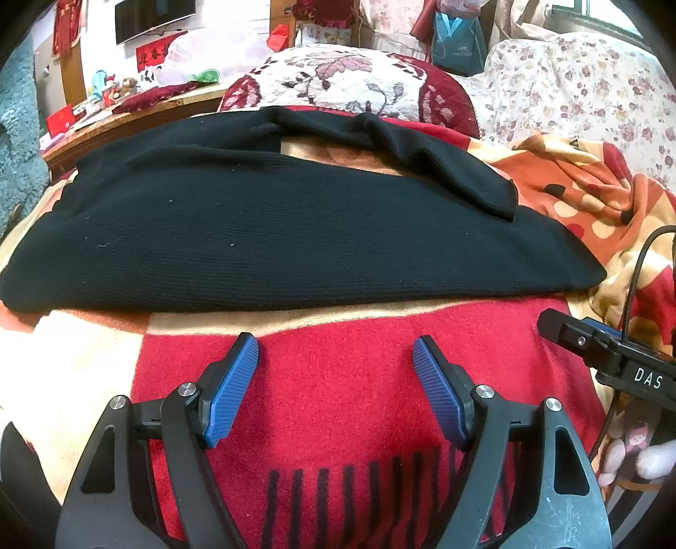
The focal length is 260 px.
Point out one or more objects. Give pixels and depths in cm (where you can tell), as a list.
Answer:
- blanket [583,186]
- floral cushion [338,80]: 37.2 cm
- wooden table [127,118]

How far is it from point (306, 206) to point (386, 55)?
2.070 feet

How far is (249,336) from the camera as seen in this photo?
0.337 feet

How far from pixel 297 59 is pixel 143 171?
0.441 m

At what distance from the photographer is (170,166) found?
14.8 centimetres

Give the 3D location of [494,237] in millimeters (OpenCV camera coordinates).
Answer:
(114, -28, 160)

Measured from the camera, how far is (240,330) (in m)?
0.114

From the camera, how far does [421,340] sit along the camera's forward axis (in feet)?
0.340

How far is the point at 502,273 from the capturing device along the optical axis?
0.142 meters

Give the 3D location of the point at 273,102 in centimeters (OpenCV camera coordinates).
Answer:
(-10.9, -30.7, 37.7)

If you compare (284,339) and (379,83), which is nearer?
(284,339)

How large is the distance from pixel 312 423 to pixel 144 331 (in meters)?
0.094

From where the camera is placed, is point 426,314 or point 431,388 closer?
point 431,388

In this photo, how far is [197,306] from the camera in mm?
105

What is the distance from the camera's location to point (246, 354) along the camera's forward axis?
3.79 inches

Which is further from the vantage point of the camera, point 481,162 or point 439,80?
point 439,80

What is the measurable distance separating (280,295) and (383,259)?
55 mm

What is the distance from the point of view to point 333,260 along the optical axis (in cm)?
12.6
